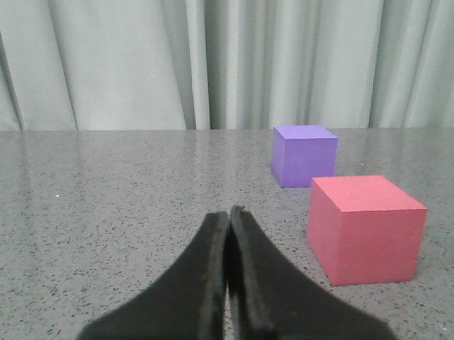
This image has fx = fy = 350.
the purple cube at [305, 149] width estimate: 7.9cm.
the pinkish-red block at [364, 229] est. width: 8.5cm.
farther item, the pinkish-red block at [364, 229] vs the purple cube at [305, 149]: The purple cube.
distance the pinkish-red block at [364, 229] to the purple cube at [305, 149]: 16.6cm.
